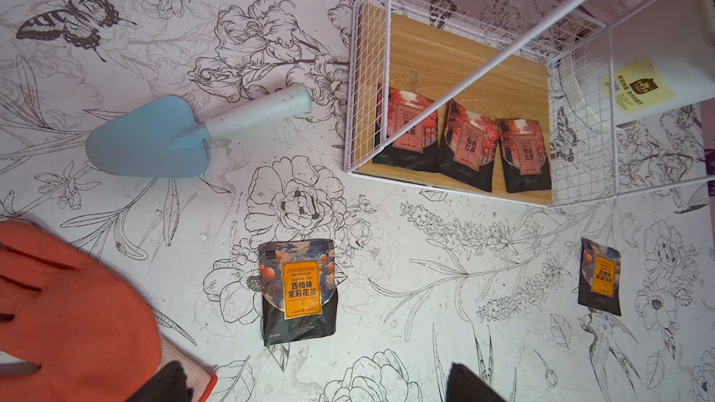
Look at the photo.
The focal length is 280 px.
Input: How far do I shift left or right to line up with the orange rubber glove located at (47, 320)?
(A) right: 206 millimeters
(B) left: 206 millimeters
Output: (B)
Input: How far do I shift left or right to line up with the blue trowel located at (156, 137)?
(A) right: 147 millimeters
(B) left: 147 millimeters
Output: (B)
Input: How much distance separates the camera from the orange rubber glove located at (47, 320)?
(A) 122 millimeters
(B) 215 millimeters
Output: (B)
